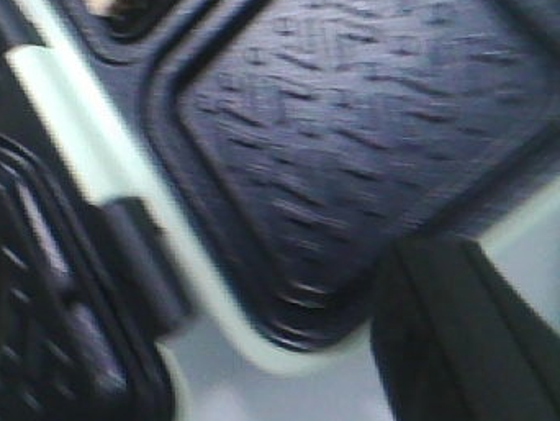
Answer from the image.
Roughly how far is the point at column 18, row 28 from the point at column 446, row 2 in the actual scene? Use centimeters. 17.1 cm
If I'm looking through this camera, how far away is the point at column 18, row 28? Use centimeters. 31.3 cm
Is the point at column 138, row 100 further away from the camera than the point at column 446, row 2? yes
